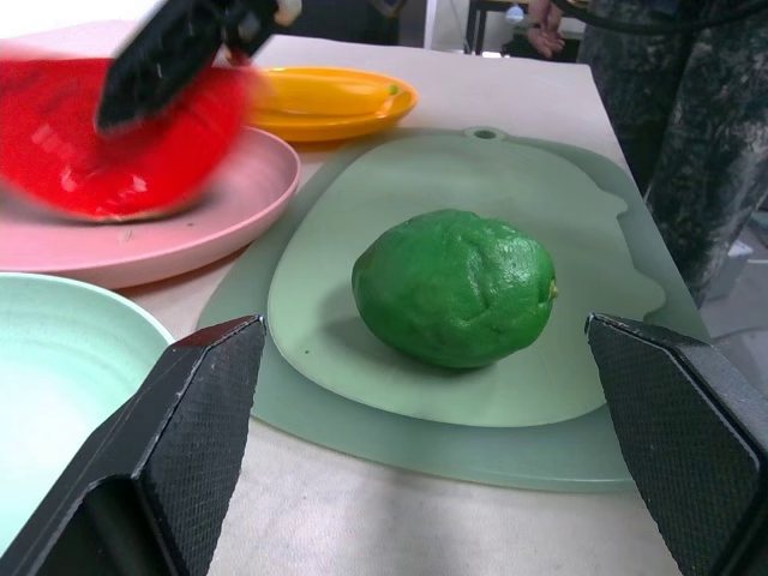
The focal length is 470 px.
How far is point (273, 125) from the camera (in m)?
0.340
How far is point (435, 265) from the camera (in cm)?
14.6
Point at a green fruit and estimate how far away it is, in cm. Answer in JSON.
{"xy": [454, 288], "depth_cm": 14.3}
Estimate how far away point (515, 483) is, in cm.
14.2
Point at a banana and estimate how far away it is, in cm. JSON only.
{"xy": [391, 89], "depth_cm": 42.9}
